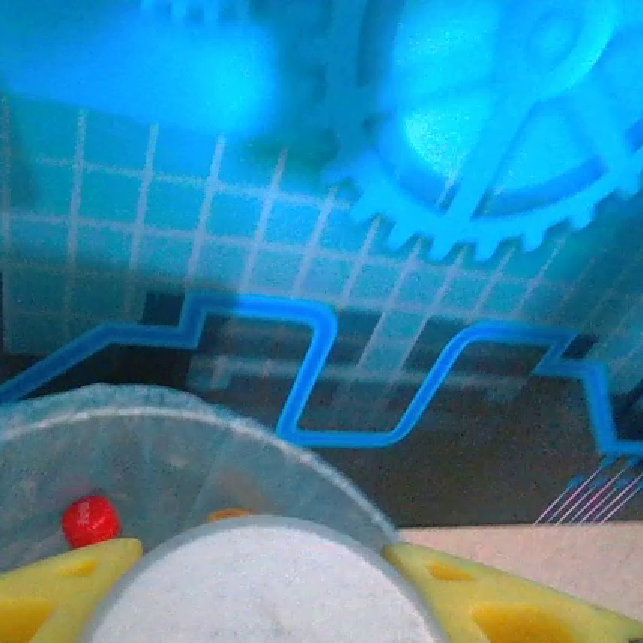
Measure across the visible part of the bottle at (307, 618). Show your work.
Actual size ~ 3.2 cm
Endpoints: (96, 618), (428, 618)
Apparent size = 428 - 96 = 332 px
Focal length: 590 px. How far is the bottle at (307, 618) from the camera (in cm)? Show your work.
Depth = focal length * actual size / apparent size = 590 * 3.2 / 332 = 5.7 cm
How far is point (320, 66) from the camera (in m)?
0.31
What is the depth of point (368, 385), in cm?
48.8
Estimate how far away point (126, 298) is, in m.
0.38
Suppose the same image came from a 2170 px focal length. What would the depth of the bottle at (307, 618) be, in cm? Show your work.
Depth = focal length * actual size / apparent size = 2170 * 3.2 / 332 = 20.9 cm
